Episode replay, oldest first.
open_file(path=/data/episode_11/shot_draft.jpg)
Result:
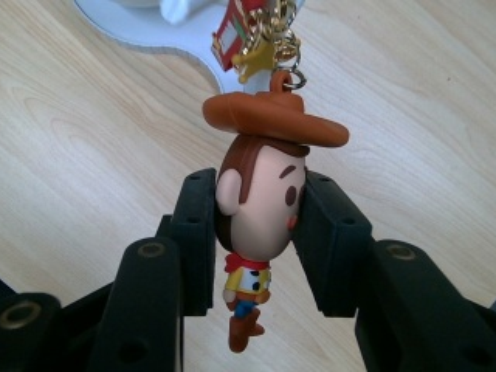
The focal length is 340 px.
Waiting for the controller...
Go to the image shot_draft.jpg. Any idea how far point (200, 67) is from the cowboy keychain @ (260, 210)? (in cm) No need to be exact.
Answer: about 23 centimeters
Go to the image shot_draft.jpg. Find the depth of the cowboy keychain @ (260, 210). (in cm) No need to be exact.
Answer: about 9 centimeters
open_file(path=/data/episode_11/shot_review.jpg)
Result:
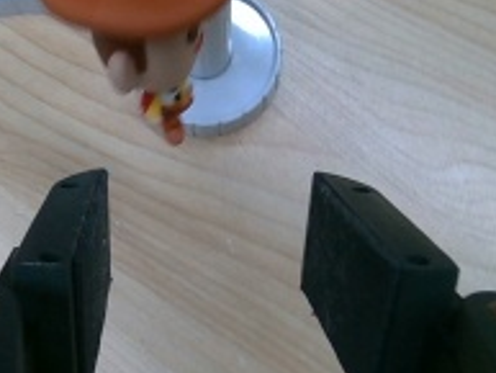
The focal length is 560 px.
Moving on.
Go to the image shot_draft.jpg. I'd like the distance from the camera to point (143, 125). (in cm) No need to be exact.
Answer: about 29 centimeters
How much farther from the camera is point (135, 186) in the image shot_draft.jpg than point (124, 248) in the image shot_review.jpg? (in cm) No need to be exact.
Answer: 7 centimeters
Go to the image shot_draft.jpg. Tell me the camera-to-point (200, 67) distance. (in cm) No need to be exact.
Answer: about 29 centimeters
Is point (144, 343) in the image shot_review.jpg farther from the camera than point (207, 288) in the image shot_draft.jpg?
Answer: yes
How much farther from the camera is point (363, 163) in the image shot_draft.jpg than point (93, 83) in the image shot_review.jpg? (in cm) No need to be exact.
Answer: 7 centimeters
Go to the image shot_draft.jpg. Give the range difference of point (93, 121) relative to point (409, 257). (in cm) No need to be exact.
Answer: about 21 centimeters
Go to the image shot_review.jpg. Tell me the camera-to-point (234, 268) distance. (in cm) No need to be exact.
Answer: about 22 centimeters
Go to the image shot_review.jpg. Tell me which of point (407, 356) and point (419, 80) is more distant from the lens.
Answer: point (419, 80)
